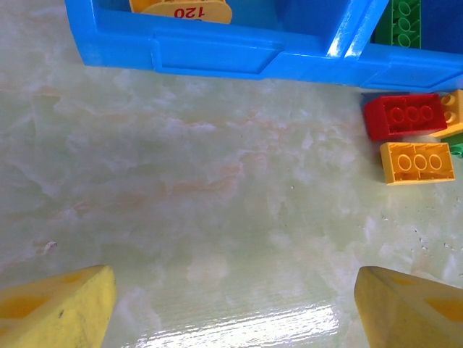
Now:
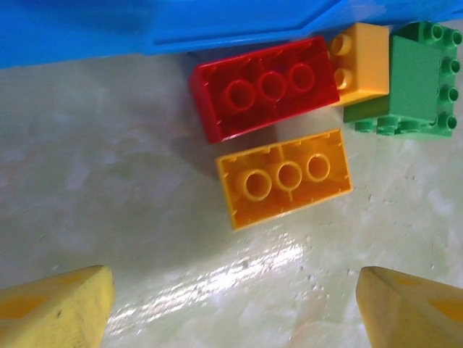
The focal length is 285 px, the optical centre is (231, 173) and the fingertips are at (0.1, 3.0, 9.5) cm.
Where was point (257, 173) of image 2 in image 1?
[404, 156]
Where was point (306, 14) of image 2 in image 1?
[436, 80]
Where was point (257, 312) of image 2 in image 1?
[389, 252]
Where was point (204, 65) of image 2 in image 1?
[383, 97]
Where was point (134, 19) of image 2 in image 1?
[375, 67]
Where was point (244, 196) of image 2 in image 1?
[398, 166]
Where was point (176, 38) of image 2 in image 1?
[378, 81]
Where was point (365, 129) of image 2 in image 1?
[457, 151]
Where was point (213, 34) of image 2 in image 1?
[394, 82]
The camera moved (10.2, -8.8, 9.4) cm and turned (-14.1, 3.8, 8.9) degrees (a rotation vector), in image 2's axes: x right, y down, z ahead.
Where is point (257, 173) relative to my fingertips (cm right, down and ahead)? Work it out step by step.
Match in image 1: (404, 156)
Lens distortion: small
Without the rotation = (404, 156) rotated by (14.1, -3.8, -8.9) degrees = (378, 59)
Disparity in x = 378 − 257 = 121 px
Pixels from centre = 378 − 231 = 147 px
Depth = (focal length × move right − pixels from centre × move ahead) / disparity = (285 × 10.2 − 147 × 9.4) / 121 = (2907 − 1381.8) / 121 = 1525.2 / 121 = 12.6 cm
Right of the camera = (x − centre x) × depth / focal length = (257 − 231) × 12.6 / 285 = 1.1 cm
Down from the camera = (y − centre y) × depth / focal length = (173 − 173) × 12.6 / 285 = 0.0 cm
From the fingertips = (right, down, depth) − fingertips = (1.1, 0.0, 12.6) − (0.1, 3.0, 9.5) = (1.0, -3.0, 3.1) cm
Is that point where the fingertips would close? no
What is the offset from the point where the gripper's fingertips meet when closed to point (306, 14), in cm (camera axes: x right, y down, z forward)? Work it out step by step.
Match in image 1: (436, 80)
Lens distortion: small
Without the rotation = (436, 80) rotated by (14.1, -3.8, -8.9) degrees = (410, -33)
Disparity in x = 410 − 306 = 104 px
Pixels from centre = 410 − 231 = 179 px
Depth = (focal length × move right − pixels from centre × move ahead) / disparity = (285 × 10.2 − 179 × 9.4) / 104 = (2907 − 1682.6) / 104 = 1224.4 / 104 = 11.8 cm
Right of the camera = (x − centre x) × depth / focal length = (306 − 231) × 11.8 / 285 = 3.1 cm
Down from the camera = (y − centre y) × depth / focal length = (14 − 173) × 11.8 / 285 = -6.6 cm
From the fingertips = (right, down, depth) − fingertips = (3.1, -6.6, 11.8) − (0.1, 3.0, 9.5) = (3.0, -9.6, 2.3) cm
Is that point where the fingertips would close? no
